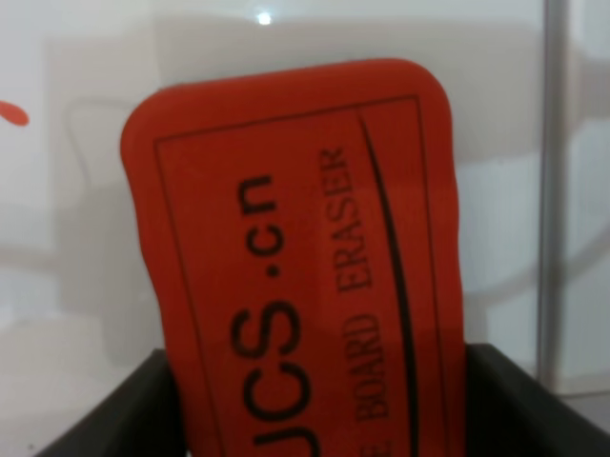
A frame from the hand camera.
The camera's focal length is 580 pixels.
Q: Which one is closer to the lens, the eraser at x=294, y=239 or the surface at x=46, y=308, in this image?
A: the eraser at x=294, y=239
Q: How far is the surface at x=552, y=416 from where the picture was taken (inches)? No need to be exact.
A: 4 in
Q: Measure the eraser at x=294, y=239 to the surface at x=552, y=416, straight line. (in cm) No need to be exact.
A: 5 cm
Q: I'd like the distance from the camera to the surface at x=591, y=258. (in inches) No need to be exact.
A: 6 in
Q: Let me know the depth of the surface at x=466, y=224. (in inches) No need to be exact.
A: 5 in
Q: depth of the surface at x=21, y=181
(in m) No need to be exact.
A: 0.12 m
